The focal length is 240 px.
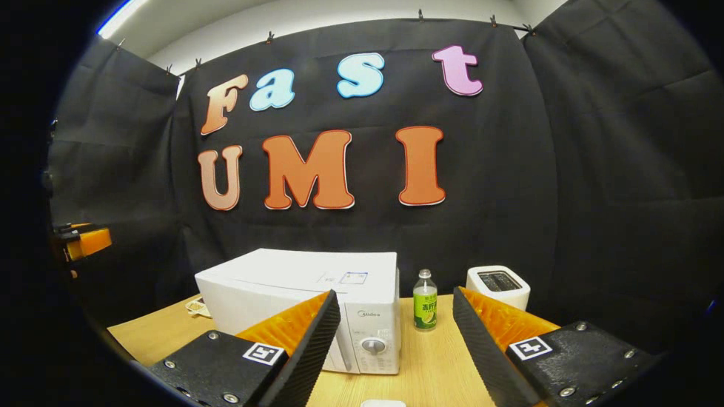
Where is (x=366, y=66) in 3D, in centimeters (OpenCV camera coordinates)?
(-0.1, -61.6, 79.8)

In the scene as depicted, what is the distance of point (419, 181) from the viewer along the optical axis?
785 millimetres

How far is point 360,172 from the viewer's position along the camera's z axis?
81.6 centimetres

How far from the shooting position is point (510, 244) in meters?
0.75

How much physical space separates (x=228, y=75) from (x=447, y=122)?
1078 millimetres

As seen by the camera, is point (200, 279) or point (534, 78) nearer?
point (200, 279)

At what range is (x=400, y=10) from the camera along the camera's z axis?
82.7 cm

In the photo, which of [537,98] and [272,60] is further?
[272,60]

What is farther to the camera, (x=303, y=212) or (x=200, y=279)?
(x=303, y=212)

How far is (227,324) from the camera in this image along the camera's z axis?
39.9 cm

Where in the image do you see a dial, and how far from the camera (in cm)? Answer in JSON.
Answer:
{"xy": [372, 344], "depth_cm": 33.4}

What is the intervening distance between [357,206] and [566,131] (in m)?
0.88

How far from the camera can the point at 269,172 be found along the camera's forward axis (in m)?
0.87

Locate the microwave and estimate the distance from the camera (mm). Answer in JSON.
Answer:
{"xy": [286, 282], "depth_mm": 413}

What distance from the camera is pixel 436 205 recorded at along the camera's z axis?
0.78 m

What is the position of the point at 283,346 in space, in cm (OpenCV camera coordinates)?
(-3.9, 7.6, 8.8)

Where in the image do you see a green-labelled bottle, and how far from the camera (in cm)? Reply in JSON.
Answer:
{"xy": [425, 300], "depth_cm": 52.5}

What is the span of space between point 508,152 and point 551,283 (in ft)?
2.13

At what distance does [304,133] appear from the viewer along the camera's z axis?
84.8 cm

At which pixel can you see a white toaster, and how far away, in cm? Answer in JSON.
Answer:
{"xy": [497, 283], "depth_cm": 47.7}

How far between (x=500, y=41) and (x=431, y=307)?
1226 millimetres
